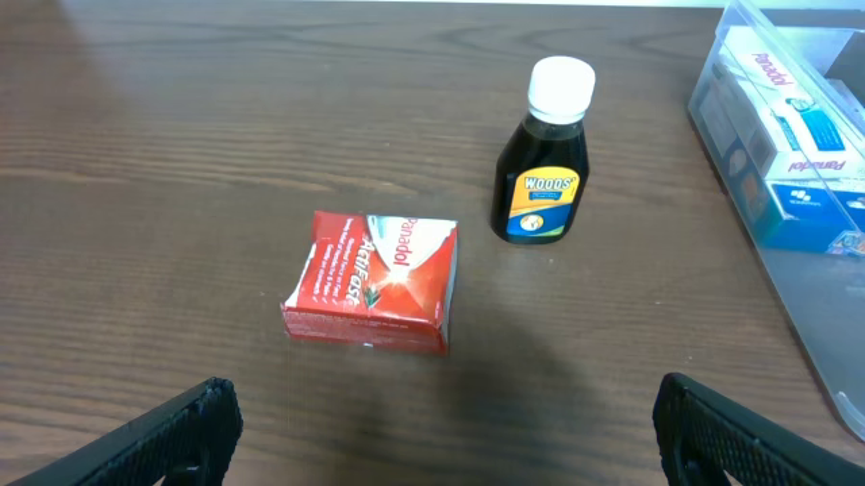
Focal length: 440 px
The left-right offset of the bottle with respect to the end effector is 5.7 centimetres right.
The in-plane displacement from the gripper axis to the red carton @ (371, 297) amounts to 3.2 centimetres left and 4.8 centimetres down.
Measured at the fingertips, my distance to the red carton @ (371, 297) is 12.7 centimetres.
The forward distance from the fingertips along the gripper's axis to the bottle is 15.8 centimetres.
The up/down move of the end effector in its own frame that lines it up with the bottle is 0.5 centimetres up.
